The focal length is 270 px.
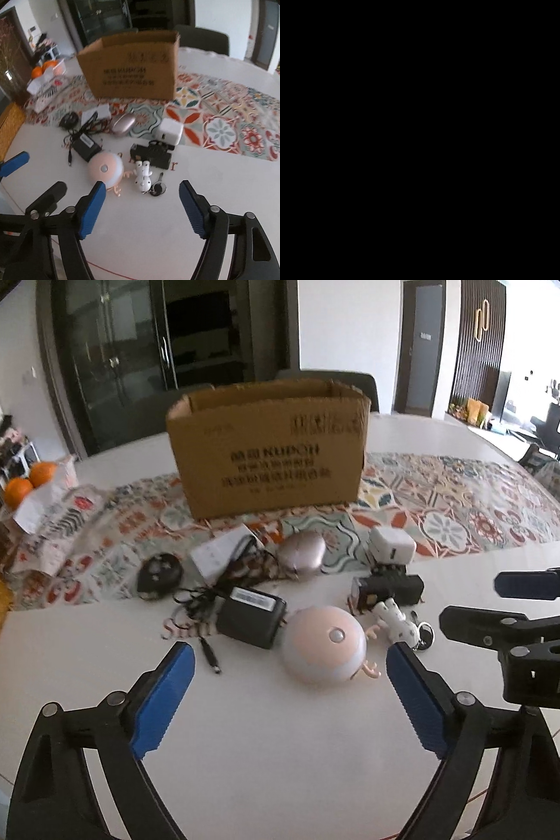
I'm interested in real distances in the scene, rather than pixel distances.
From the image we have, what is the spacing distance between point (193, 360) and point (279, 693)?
367.7 centimetres

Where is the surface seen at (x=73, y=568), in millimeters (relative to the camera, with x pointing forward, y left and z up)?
(313, 314, -8)

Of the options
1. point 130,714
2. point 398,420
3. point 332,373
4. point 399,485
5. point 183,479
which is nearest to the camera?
point 130,714

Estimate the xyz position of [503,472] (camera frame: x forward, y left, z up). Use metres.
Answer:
(0.460, -0.552, 0.229)

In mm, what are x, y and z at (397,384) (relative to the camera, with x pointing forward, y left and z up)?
(2843, -1593, 2477)

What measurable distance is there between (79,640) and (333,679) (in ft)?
0.918

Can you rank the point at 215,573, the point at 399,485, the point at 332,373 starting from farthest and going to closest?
the point at 332,373 > the point at 399,485 > the point at 215,573

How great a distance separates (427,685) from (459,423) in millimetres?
2815

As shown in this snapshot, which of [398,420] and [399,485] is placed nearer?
[399,485]

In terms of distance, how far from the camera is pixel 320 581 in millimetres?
272

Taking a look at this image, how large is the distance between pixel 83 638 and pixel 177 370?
136.30 inches

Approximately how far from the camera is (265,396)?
13.89 inches

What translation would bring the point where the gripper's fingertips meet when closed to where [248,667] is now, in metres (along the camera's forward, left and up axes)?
(0.086, 0.032, -0.052)

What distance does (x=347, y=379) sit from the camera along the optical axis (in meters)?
0.749

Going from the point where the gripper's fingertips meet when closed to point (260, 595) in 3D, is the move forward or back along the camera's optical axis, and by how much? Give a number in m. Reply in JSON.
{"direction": "forward", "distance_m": 0.100}

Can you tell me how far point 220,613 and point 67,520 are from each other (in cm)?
33.0

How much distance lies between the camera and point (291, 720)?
0.181 metres

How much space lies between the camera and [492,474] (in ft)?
1.470

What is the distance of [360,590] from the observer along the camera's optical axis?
0.753 feet

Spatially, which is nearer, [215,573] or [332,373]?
[215,573]

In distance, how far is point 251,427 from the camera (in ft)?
0.850

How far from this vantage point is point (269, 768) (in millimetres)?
155

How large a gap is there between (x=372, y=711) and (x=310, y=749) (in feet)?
0.195

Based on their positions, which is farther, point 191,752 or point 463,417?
point 463,417

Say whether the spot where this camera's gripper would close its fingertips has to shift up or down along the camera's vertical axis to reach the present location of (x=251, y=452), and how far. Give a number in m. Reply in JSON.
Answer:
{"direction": "up", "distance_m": 0.164}

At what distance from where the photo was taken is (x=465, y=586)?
0.832 ft

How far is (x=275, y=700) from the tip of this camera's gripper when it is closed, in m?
0.098
